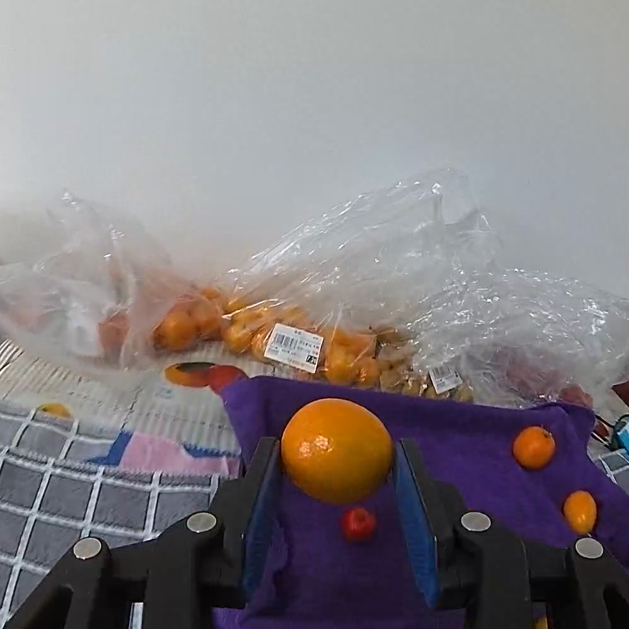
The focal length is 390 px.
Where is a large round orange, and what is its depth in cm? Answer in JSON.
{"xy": [334, 445], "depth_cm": 10.5}
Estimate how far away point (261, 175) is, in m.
0.393
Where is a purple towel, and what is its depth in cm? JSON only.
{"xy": [328, 596], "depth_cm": 19.7}
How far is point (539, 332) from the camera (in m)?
0.369
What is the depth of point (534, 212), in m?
0.444
